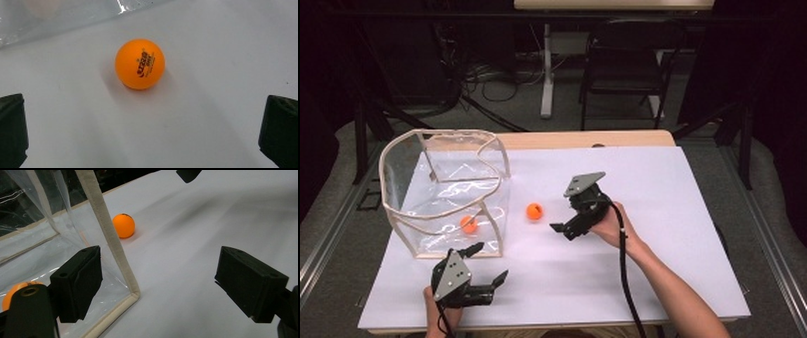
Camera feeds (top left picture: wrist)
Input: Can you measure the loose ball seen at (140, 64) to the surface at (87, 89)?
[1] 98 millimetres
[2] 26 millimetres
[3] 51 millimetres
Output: [3] 51 millimetres
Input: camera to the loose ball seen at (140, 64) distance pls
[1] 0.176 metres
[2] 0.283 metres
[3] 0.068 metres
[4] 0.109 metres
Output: [1] 0.176 metres
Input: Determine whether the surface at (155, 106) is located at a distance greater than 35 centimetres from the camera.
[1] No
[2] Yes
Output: [1] No
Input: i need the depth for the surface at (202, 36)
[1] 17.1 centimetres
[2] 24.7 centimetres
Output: [2] 24.7 centimetres
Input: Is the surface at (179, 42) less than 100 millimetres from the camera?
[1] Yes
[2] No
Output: [2] No
